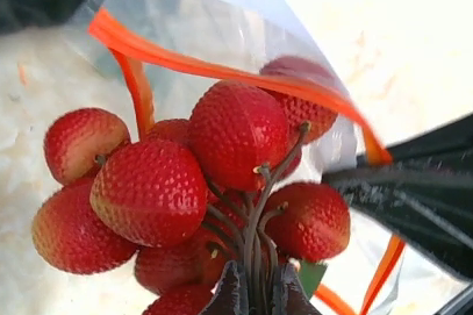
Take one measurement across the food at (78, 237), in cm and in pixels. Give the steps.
Actual span ≈ 3.1 cm
Edges: (52, 197), (101, 271)
Span in the image = √((101 − 52)² + (271 − 197)²) = 89 px
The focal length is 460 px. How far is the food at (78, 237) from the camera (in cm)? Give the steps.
Distance from the camera = focal length × actual span / span in the image = 460 × 3.1 / 89 = 16.0 cm
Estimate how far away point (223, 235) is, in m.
0.16
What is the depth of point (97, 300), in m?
0.33
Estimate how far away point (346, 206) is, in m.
0.19
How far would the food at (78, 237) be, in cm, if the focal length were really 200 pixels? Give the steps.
Distance from the camera = focal length × actual span / span in the image = 200 × 3.1 / 89 = 7.0 cm
